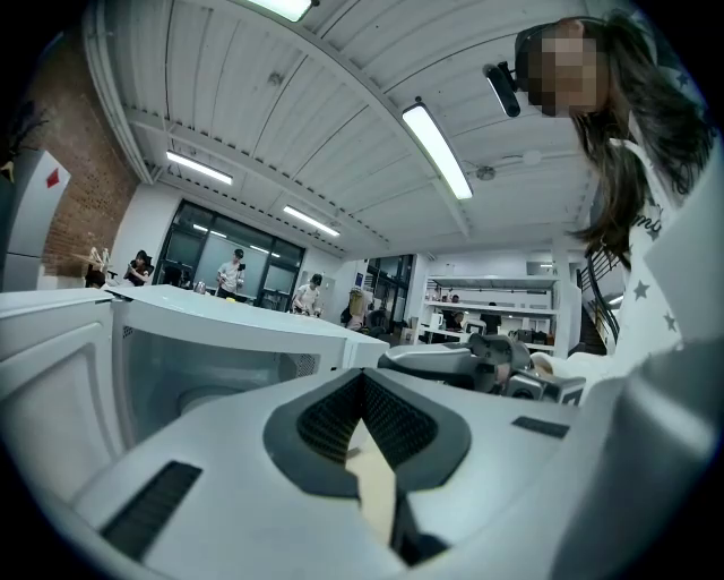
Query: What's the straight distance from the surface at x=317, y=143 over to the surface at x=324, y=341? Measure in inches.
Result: Estimated: 87.9 inches.
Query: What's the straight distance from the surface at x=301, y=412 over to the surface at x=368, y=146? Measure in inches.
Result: Estimated: 86.8 inches.
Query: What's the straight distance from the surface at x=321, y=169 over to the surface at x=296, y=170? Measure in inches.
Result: Estimated: 15.3 inches.
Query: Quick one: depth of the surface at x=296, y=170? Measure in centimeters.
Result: That's 204.2 centimeters.
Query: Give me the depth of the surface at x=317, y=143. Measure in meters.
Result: 1.572 meters.
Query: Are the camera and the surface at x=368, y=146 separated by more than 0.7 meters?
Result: yep
